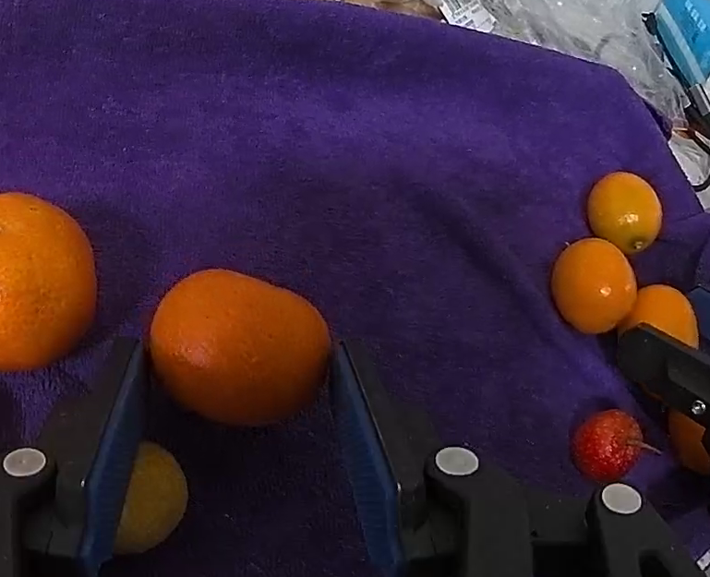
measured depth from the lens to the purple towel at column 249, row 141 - 0.19 m
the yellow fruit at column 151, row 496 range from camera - 0.11 m
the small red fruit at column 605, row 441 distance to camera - 0.16 m
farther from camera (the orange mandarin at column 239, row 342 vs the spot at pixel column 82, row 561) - the orange mandarin at column 239, row 342
